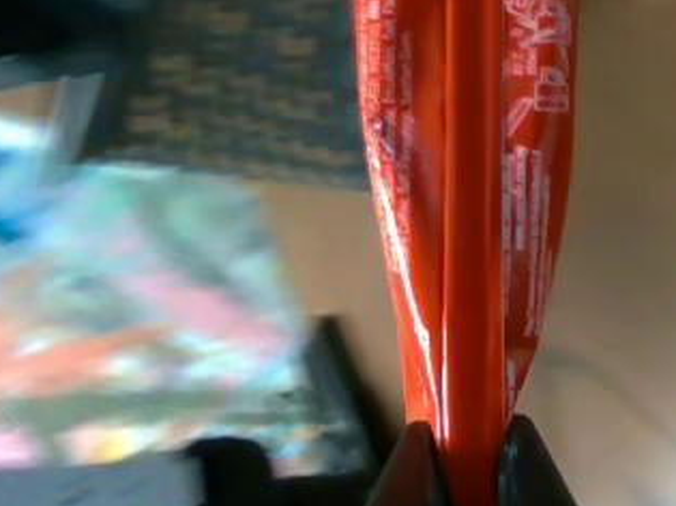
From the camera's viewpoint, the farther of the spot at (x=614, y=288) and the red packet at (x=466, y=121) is the spot at (x=614, y=288).
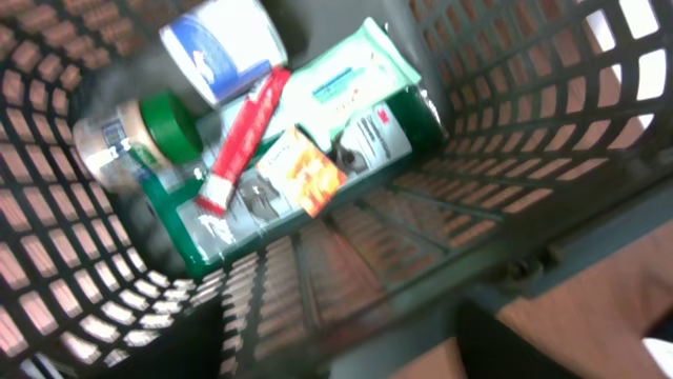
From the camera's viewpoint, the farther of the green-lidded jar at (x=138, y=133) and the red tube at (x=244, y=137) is the red tube.
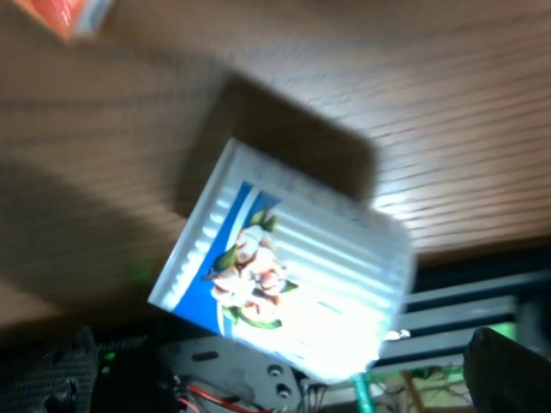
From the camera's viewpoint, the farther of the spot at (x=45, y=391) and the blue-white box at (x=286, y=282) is the blue-white box at (x=286, y=282).
